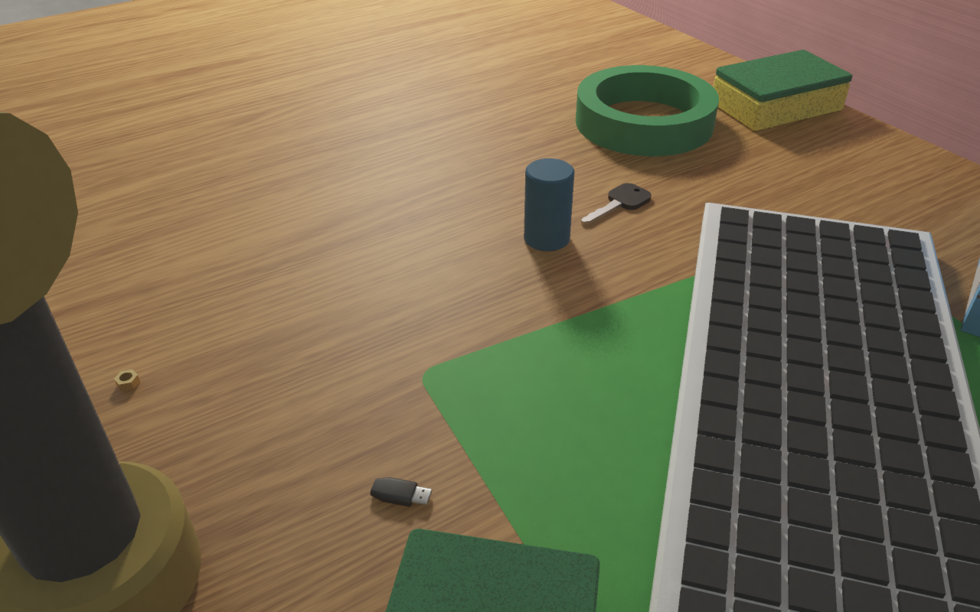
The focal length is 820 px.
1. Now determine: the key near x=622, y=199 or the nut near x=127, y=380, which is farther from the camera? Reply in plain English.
Of the pair the key near x=622, y=199 and the nut near x=127, y=380, the one farther out is the key.
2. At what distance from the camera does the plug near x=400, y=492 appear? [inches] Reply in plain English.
The distance between the camera and the plug near x=400, y=492 comes out to 13.6 in.
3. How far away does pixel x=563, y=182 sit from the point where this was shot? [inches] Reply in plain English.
The distance from the camera to pixel x=563, y=182 is 18.1 in.
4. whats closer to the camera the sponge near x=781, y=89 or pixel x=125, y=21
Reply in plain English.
Comparing how far the sponge near x=781, y=89 and pixel x=125, y=21 are from the camera, the nearer is the sponge near x=781, y=89.
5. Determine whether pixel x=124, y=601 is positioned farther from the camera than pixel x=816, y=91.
No.
